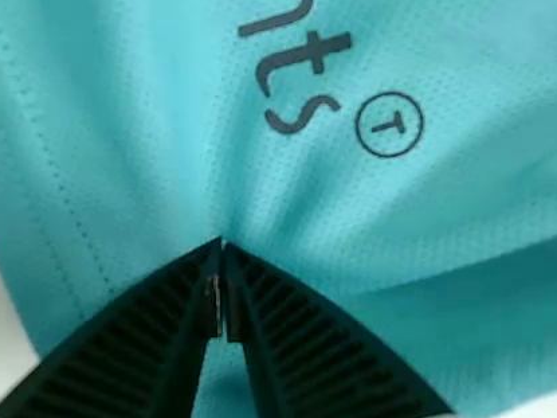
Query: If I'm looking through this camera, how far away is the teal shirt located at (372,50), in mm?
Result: Approximately 117 mm.
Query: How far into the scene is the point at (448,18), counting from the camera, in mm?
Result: The camera is 116 mm from the point at (448,18).
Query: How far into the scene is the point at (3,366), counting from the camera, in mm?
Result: I'd say 139 mm.
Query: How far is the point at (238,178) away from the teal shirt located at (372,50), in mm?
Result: ~37 mm
